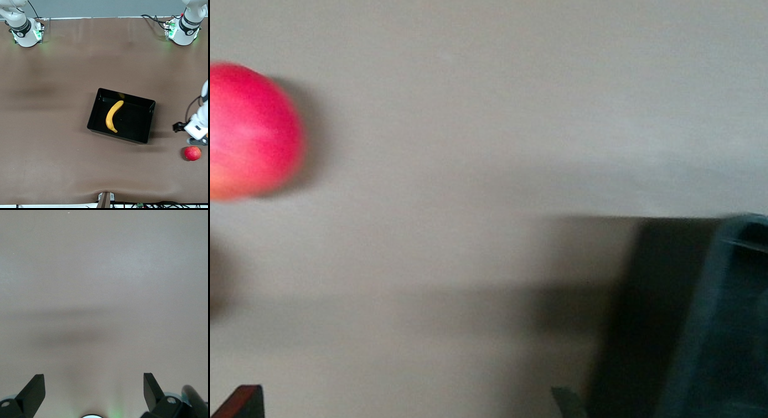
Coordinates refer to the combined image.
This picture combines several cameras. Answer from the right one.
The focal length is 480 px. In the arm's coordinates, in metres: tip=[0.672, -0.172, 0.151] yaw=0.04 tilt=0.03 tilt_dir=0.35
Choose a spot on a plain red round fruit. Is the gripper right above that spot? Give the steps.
Plain red round fruit: pixel (223, 130)
Where the gripper would land: (413, 307)
Error right in the image ≈ -0.089 m
Error up in the image ≈ 0.108 m
Image right, in the arm's axes = (cos(yaw), sin(yaw)) = (cos(0.04), sin(0.04)) = (0.999, 0.040)
Image up, in the arm's axes = (-sin(yaw), cos(yaw)) = (-0.040, 0.999)
Move = error right × image right + error up × image up = -0.089 × (0.999, 0.040) + 0.108 × (-0.040, 0.999) = (-0.093, 0.104) m
New position = tip + move = (0.672, -0.172) + (-0.093, 0.104) = (0.579, -0.068) m
Distance to move = √((-0.093)² + 0.104²) = 0.140 m
Lined up (within 0.02 m)? 0.140 ≥ 0.02, so no
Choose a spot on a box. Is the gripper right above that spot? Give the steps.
Box: pixel (730, 339)
Where the gripper would land: (413, 307)
Error right in the image ≈ 0.217 m
Error up in the image ≈ -0.029 m
Image right, in the arm's axes = (cos(yaw), sin(yaw)) = (cos(0.04), sin(0.04)) = (0.999, 0.040)
Image up, in the arm's axes = (-sin(yaw), cos(yaw)) = (-0.040, 0.999)
Move = error right × image right + error up × image up = 0.217 × (0.999, 0.040) + (-0.029) × (-0.040, 0.999) = (0.218, -0.020) m
New position = tip + move = (0.672, -0.172) + (0.218, -0.020) = (0.890, -0.192) m
Distance to move = √(0.218² + (-0.020)²) = 0.219 m
Lined up (within 0.02 m)? 0.219 ≥ 0.02, so no
